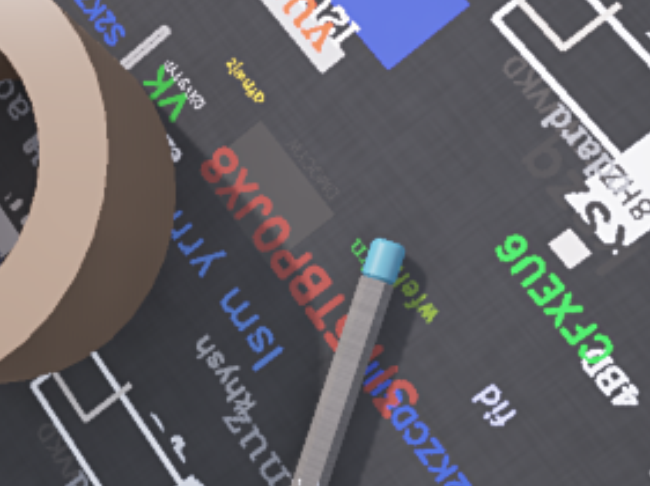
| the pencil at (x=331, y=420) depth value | 0.182 m |
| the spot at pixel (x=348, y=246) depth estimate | 0.196 m |
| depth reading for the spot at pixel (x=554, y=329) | 0.187 m |
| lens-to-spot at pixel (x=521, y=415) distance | 0.186 m |
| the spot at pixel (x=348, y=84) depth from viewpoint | 0.201 m |
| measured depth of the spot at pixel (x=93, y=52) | 0.166 m |
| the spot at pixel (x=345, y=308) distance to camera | 0.194 m |
